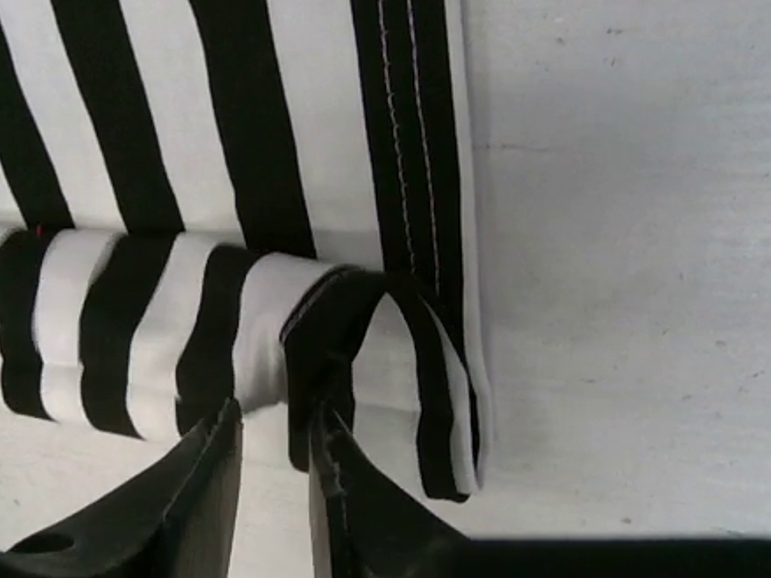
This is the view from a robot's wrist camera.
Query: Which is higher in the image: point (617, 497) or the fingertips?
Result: the fingertips
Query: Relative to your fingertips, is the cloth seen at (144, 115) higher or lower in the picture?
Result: higher
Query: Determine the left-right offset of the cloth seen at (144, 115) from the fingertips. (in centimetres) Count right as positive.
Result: -3.5
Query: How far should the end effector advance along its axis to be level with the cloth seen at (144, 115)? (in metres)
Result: 0.075
